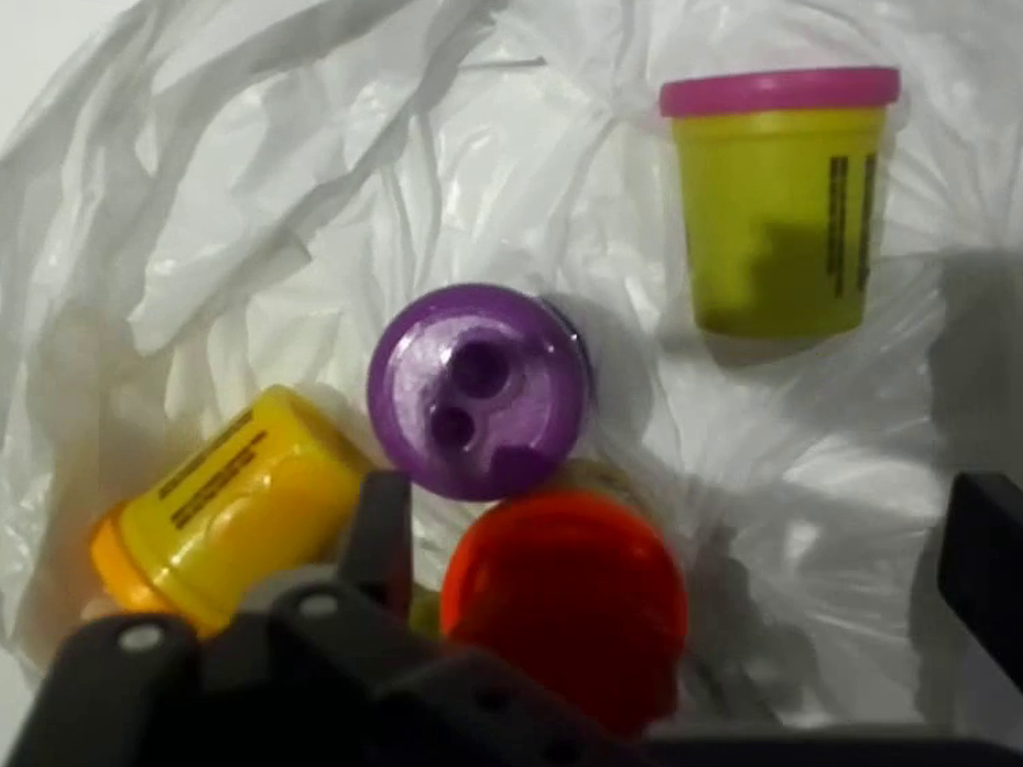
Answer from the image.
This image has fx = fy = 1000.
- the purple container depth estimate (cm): 19.9
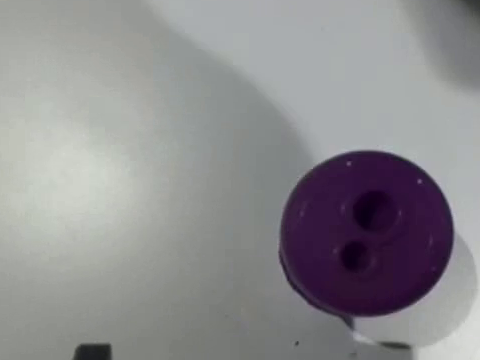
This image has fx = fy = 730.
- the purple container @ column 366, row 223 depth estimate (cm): 19.5
